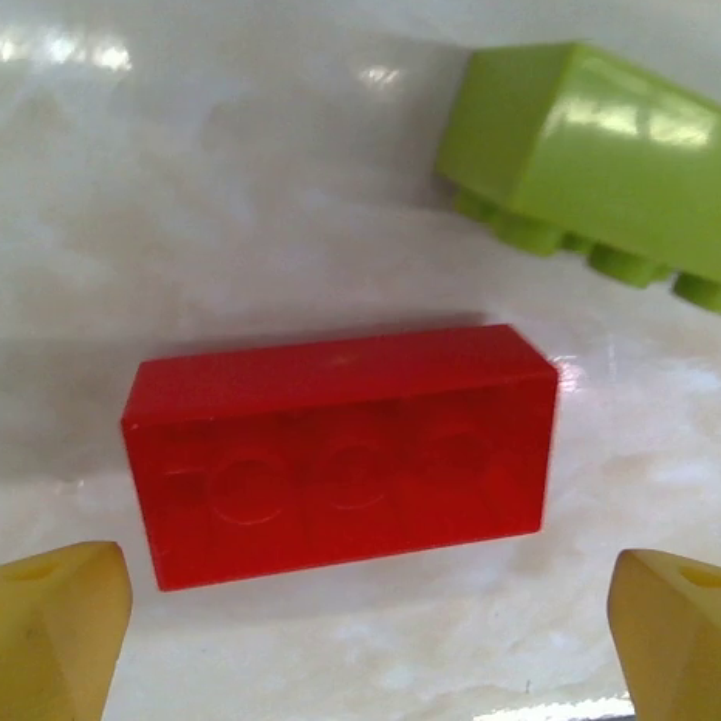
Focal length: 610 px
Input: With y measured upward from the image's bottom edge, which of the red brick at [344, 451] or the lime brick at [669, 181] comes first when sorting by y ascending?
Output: the red brick
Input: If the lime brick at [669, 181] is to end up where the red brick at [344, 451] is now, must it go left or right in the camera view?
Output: left
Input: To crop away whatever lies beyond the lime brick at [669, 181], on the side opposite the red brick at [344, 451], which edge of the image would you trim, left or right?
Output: right
